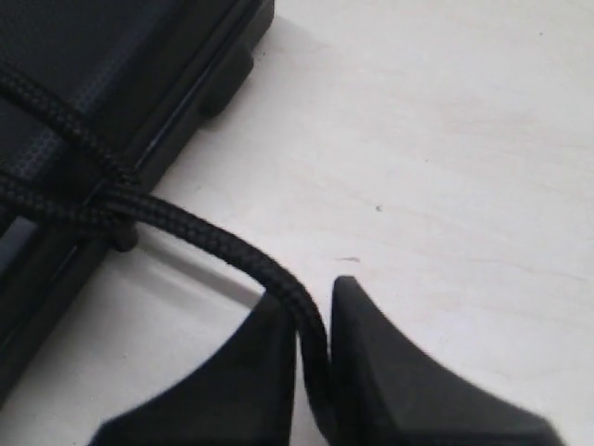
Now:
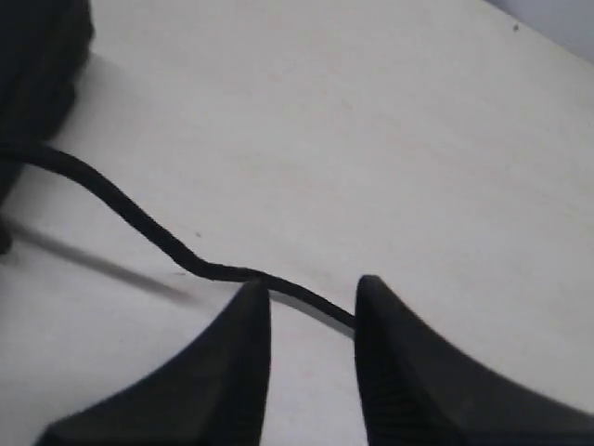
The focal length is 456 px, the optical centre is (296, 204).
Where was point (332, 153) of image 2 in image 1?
[590, 94]
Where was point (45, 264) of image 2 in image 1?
hidden
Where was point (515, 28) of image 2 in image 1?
out of view
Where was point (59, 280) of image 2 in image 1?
[209, 258]
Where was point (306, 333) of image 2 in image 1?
[550, 369]
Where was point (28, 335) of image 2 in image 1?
[171, 324]
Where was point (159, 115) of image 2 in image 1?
[332, 55]
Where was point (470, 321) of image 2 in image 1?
out of view
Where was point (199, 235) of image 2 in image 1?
[381, 210]
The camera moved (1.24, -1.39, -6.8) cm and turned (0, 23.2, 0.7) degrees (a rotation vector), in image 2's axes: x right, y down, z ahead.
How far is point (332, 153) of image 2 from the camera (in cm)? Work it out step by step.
In image 1: (590, 94)
Lens distortion: small
With the camera's turn undone = (590, 94) rotated by (0, -23.2, -0.7) degrees = (372, 108)
Parallax in y = 108 - 153 = -45 px
Pixels from centre = 108 - 204 = -96 px
Depth = (focal length × move down - pixels from centre × move ahead) / parallax = (456 × (-1.39) - (-96) × (-6.8)) / (-45) = (-633.84 - 652.8) / (-45) = -1286.64 / (-45) = 28.6 cm
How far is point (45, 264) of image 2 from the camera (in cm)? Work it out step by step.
In image 1: hidden, so can't triangulate
Estimated depth ≈ 21.0 cm
